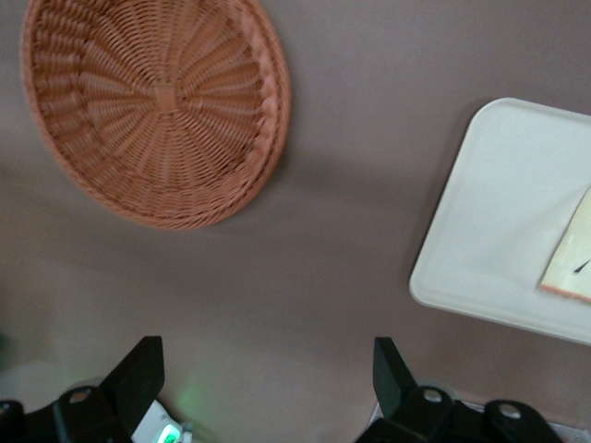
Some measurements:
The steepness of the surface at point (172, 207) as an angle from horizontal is 54°.
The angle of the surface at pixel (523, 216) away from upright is 90°.
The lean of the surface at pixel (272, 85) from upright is 30°.
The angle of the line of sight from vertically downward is 22°.
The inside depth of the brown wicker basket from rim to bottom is 47 millimeters.
